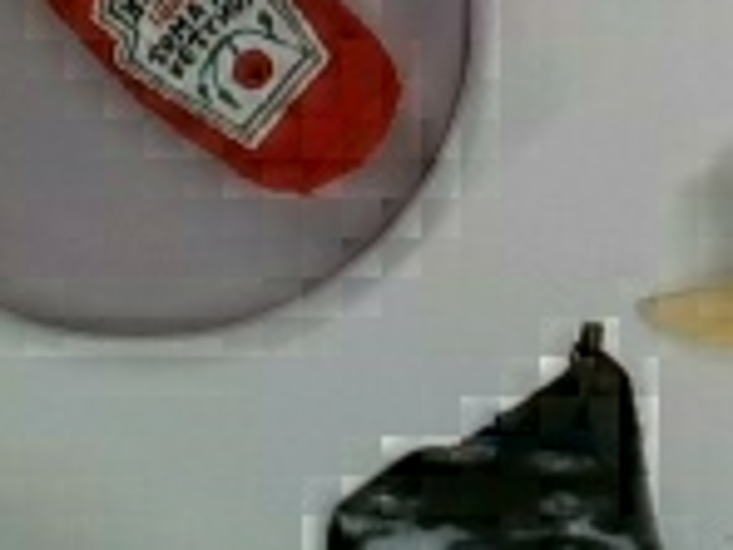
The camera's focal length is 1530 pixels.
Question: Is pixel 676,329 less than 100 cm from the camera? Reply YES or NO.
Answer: YES

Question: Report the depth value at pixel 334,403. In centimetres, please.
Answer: 59.7 cm

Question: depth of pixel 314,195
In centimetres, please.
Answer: 56.9 cm

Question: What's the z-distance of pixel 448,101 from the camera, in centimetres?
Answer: 55.7 cm

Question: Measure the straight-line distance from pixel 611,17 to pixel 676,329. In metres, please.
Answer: 0.122 m

